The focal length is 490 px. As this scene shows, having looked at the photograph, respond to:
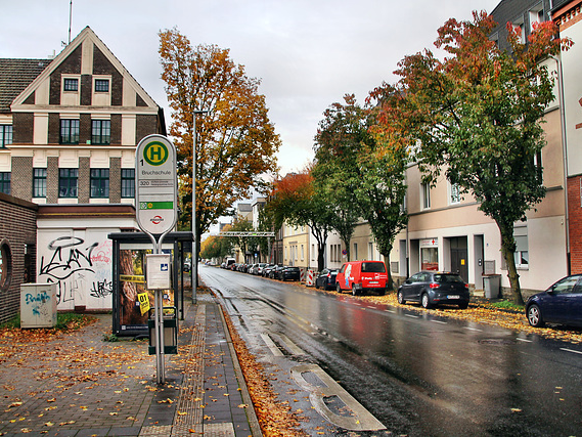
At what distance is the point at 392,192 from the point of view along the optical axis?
28.5 m

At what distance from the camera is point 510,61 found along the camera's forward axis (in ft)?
55.7

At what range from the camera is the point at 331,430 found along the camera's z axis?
5.40m

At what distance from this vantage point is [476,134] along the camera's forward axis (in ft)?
54.7

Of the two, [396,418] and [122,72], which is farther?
[122,72]

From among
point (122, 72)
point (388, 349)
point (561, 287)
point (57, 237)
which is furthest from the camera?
point (122, 72)

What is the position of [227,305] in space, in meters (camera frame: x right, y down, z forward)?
(-2.83, 3.88, 21.96)

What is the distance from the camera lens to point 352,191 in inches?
1160

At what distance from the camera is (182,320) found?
1522cm

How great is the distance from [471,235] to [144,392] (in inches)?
861

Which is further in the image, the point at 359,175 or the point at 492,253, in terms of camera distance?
the point at 359,175

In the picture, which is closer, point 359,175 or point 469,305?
point 469,305

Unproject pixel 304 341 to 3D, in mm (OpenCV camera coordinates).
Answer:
(313, 2882, 11556)

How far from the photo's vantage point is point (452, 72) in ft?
58.2

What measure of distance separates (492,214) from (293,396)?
1380 centimetres

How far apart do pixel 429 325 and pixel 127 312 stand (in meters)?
8.24

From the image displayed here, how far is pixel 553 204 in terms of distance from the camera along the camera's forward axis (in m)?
19.2

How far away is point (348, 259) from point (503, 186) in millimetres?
21560

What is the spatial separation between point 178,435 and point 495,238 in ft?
69.5

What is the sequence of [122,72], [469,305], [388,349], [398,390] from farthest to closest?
[122,72], [469,305], [388,349], [398,390]

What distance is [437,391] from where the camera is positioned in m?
6.88

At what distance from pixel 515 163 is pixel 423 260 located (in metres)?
13.8

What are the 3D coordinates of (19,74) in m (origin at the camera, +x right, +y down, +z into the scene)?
(-18.48, -9.83, 33.51)
